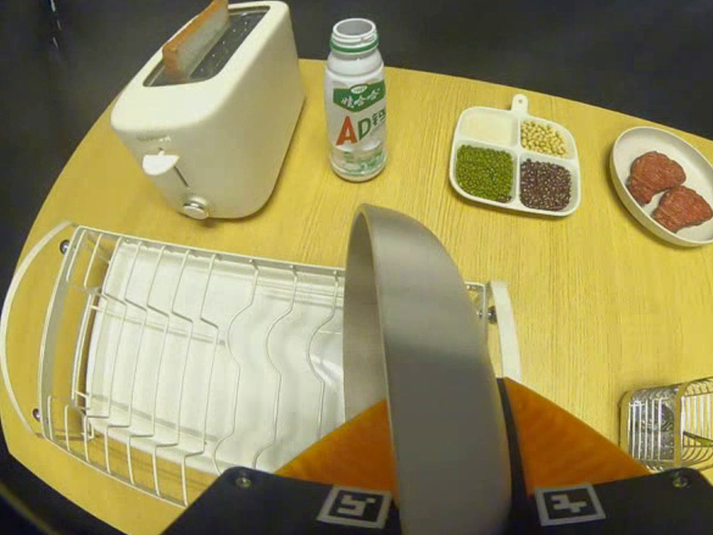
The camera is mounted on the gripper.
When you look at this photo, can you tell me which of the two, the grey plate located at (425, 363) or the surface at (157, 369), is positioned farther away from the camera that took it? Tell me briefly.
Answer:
the surface at (157, 369)
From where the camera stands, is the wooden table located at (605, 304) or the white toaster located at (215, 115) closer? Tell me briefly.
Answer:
the white toaster
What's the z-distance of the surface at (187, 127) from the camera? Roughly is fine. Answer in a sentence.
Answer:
It's 10 inches away.
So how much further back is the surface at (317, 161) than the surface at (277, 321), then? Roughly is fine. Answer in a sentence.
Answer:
It's 4 inches deeper.
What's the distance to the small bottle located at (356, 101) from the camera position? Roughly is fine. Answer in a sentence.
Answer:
It's about 12 inches away.
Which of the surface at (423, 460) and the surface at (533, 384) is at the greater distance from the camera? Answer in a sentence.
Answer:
The surface at (533, 384) is the more distant one.
